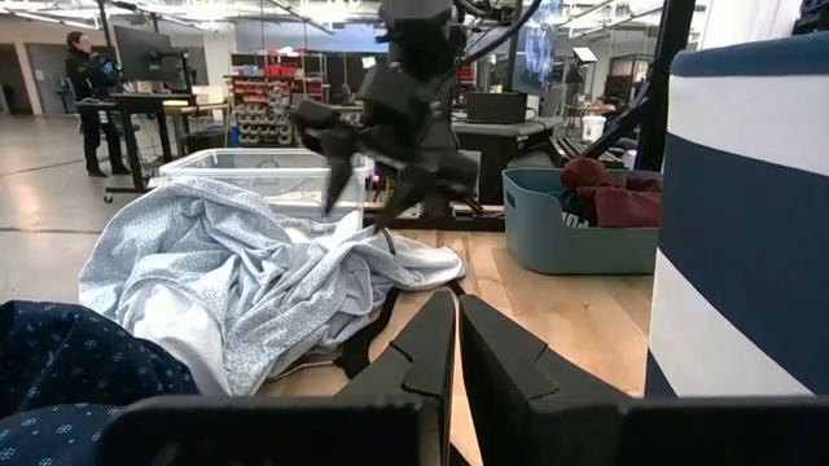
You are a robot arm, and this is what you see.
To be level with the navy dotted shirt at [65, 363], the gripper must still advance 87mm.
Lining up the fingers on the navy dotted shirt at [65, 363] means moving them 198mm to the left and 83mm down.
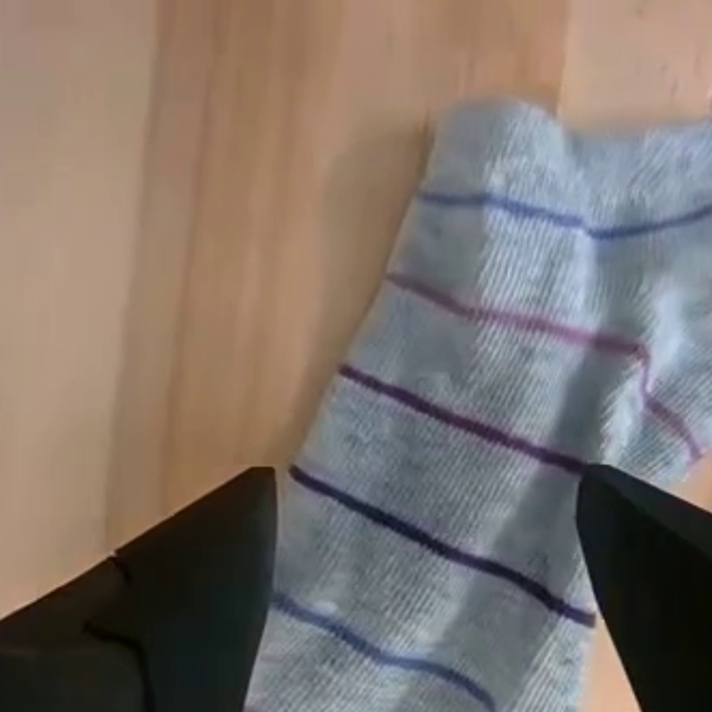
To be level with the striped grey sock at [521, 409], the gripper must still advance 11mm.
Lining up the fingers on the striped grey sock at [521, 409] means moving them 13mm to the right and 12mm up.
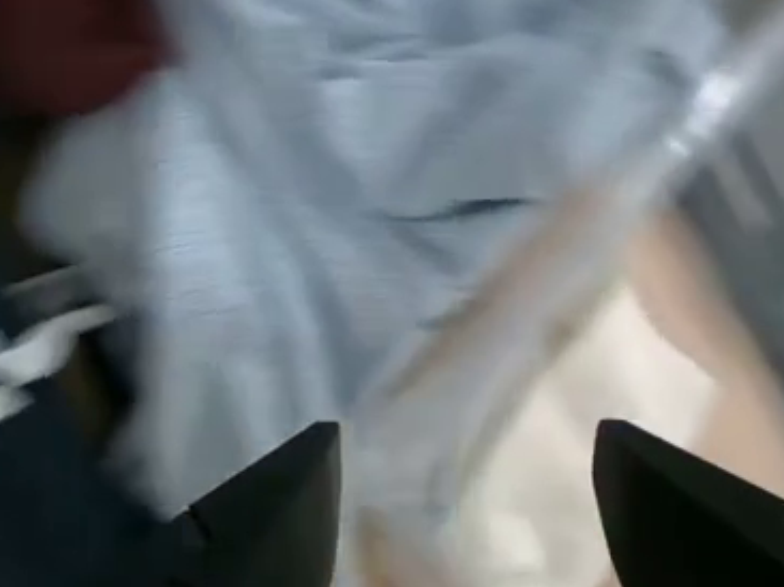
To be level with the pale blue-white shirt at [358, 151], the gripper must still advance 156mm.
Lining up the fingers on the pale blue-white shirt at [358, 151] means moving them 32mm to the left and 32mm up.
